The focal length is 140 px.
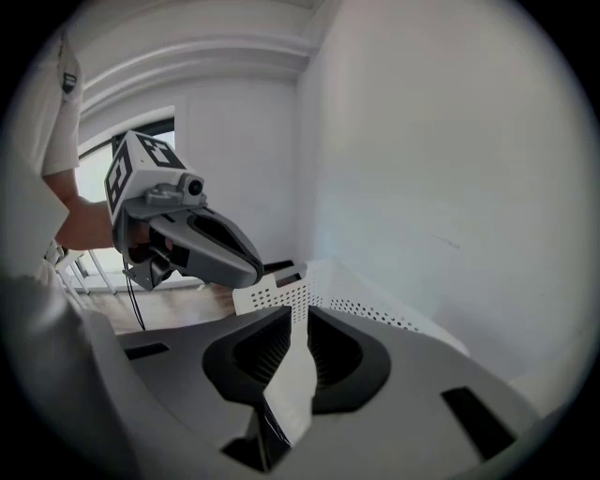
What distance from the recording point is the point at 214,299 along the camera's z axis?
1.364m

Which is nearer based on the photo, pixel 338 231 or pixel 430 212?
pixel 430 212

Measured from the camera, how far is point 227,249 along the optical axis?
11.7 cm

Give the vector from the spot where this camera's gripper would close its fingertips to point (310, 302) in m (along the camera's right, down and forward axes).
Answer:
(0.033, 0.124, 0.267)

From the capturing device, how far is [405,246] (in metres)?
0.384

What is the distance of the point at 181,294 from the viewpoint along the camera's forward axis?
1.326m

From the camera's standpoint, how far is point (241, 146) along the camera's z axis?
100.9 centimetres

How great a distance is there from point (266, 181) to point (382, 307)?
1260 mm

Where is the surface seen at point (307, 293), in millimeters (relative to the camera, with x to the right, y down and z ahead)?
(15, 143, 353)

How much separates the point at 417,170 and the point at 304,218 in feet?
3.005

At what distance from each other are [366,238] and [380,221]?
0.102 meters

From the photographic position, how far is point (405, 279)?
1.279ft

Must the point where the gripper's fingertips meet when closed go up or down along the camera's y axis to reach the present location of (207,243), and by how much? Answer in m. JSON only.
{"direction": "up", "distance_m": 0.049}

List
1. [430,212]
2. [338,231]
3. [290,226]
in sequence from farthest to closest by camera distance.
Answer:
1. [290,226]
2. [338,231]
3. [430,212]

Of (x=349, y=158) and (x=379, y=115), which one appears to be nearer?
(x=379, y=115)

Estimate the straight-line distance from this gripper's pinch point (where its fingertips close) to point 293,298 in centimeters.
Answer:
24.7

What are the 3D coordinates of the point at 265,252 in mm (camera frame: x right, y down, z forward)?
(-392, 152, 1527)

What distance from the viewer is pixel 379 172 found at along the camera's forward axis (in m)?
0.432

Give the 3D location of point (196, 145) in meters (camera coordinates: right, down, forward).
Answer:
(-0.855, -0.759, 0.875)

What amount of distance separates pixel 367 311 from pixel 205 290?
70.68 inches

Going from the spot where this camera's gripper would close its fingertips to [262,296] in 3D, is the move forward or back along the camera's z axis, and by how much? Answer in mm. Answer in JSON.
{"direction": "forward", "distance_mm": 179}

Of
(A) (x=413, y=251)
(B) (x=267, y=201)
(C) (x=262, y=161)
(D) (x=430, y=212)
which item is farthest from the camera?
(B) (x=267, y=201)

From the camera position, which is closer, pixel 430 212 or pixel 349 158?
pixel 430 212

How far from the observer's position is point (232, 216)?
1237mm

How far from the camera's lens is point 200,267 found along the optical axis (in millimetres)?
101

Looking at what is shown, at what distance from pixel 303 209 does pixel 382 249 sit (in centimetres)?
79.1

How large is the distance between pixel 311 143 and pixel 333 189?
1.366ft
